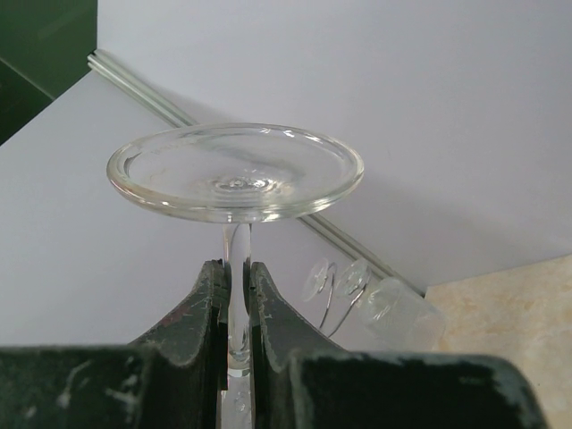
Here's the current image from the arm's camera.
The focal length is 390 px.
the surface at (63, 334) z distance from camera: 25 inches
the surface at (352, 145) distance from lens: 28 inches
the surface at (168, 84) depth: 32 inches
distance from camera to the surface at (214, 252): 31 inches
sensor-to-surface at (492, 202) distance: 27 inches
